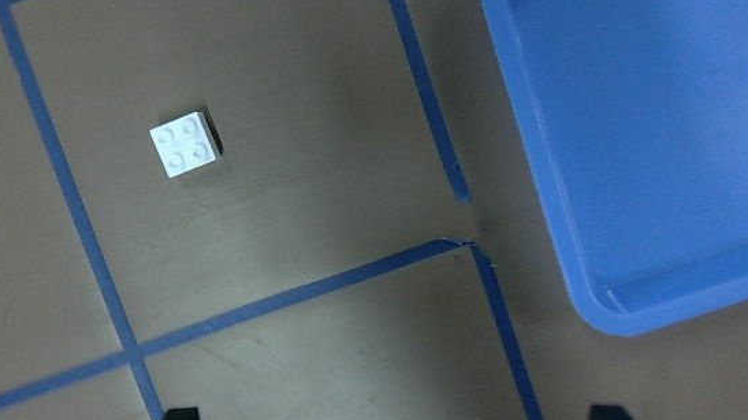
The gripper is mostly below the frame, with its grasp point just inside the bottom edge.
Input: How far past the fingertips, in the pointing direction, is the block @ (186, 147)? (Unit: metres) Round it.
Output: 0.25m.
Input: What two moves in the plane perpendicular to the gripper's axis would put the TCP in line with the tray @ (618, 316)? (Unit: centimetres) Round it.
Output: 15cm to the right, 5cm down.
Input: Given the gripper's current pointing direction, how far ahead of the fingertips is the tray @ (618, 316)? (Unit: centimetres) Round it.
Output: 23cm.
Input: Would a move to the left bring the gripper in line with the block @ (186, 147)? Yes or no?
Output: Yes.
